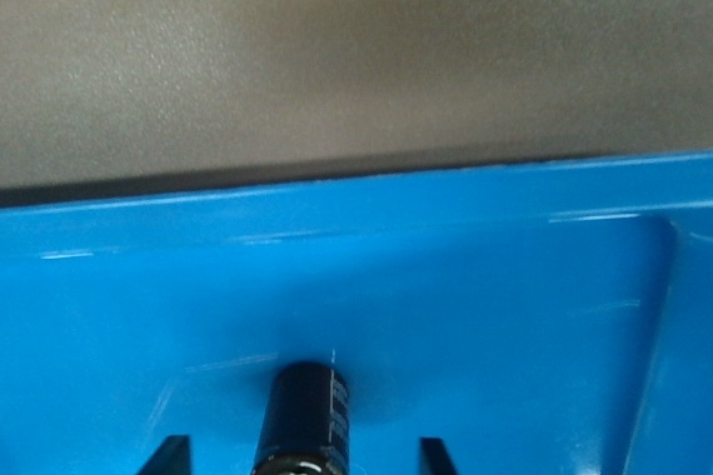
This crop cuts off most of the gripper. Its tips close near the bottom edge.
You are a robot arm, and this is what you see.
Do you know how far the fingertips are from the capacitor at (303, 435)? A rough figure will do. 3 centimetres
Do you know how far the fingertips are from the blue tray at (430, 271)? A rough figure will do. 8 centimetres
